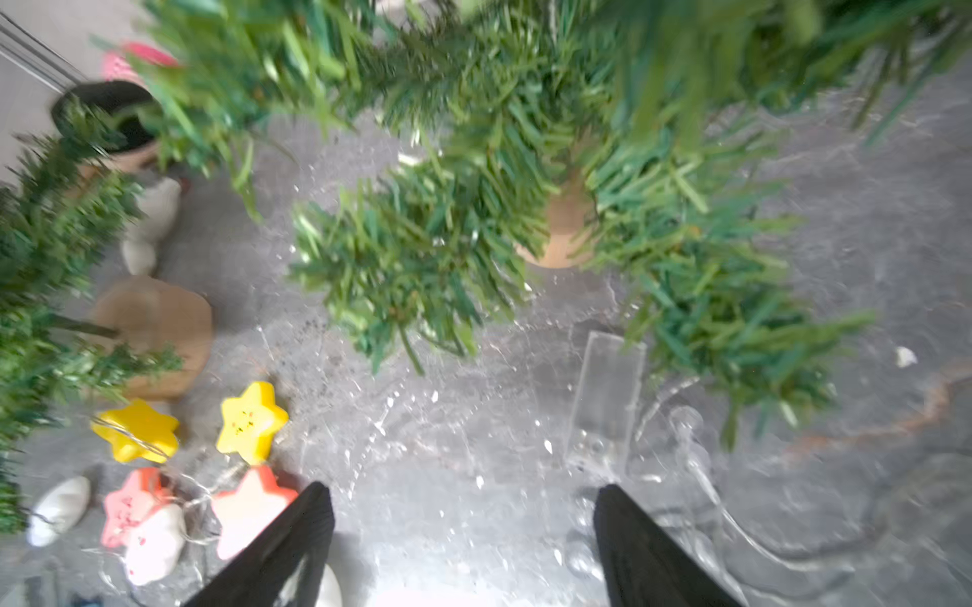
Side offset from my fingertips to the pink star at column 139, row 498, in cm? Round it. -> 28 centimetres to the left
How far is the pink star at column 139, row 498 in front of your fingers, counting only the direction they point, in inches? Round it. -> about 5 inches
